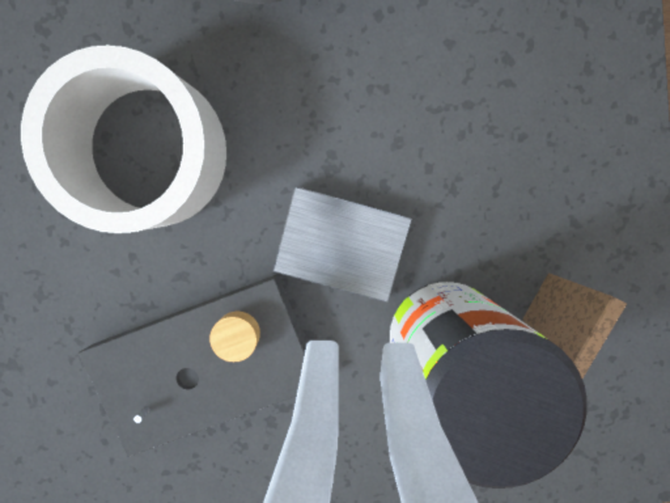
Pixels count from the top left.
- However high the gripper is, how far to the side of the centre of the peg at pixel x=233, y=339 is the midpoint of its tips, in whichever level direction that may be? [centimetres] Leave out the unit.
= 7.9
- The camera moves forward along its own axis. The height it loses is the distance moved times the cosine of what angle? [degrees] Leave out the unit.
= 8
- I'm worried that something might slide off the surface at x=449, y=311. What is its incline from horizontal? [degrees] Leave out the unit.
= 90
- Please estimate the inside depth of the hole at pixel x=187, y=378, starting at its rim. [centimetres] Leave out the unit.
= 0.5
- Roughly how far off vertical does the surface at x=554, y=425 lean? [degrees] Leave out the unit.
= 90
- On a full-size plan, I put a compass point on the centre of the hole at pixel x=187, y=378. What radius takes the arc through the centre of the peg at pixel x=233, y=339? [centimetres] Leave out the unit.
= 4.6
